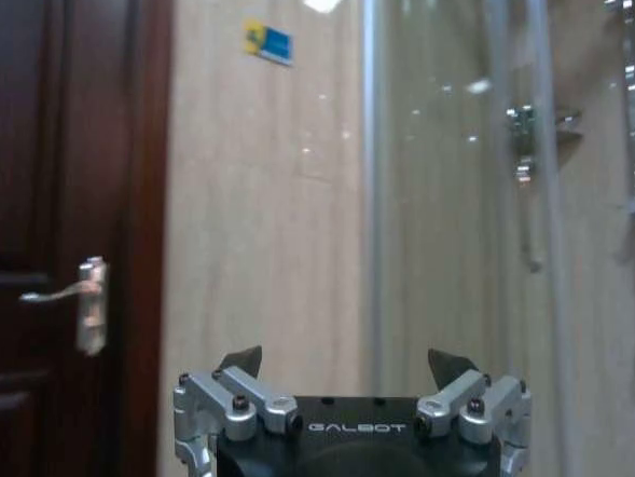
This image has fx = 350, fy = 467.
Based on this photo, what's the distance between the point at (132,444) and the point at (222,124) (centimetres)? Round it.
52 centimetres

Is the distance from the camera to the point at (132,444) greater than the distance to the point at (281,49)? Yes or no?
no

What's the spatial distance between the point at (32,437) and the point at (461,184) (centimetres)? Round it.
94 centimetres

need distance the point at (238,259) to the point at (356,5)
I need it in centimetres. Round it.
66 centimetres

